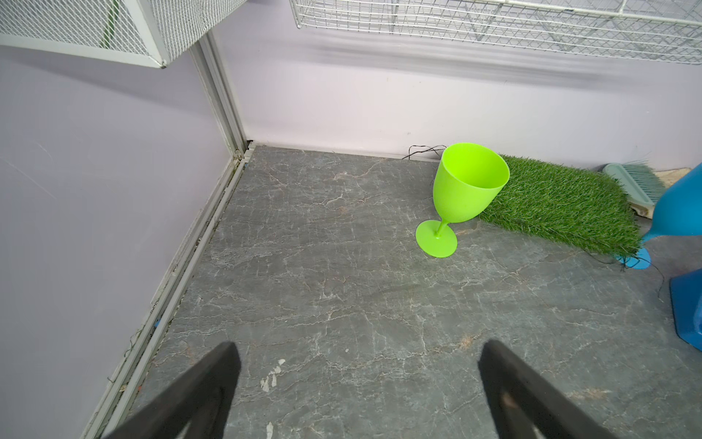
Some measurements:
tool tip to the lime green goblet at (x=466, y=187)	25.6cm
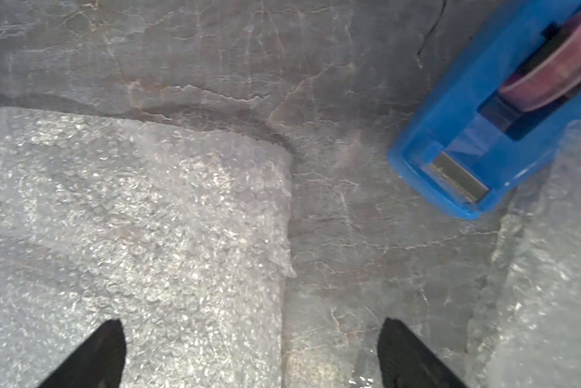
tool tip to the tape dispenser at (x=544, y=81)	14.6cm
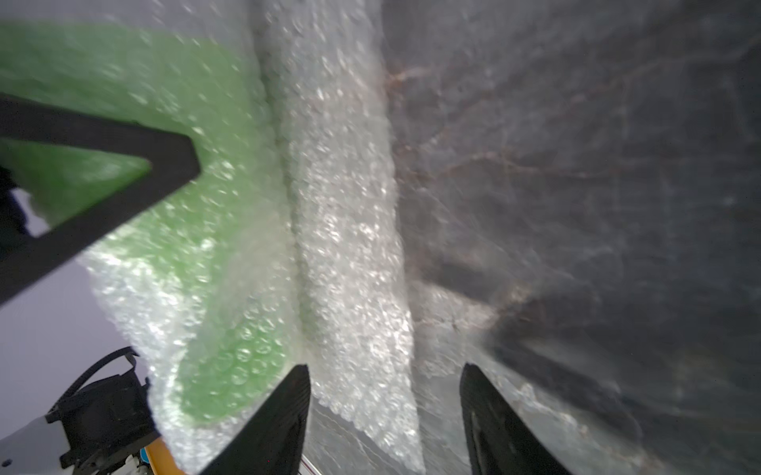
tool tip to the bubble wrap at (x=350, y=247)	6.3cm
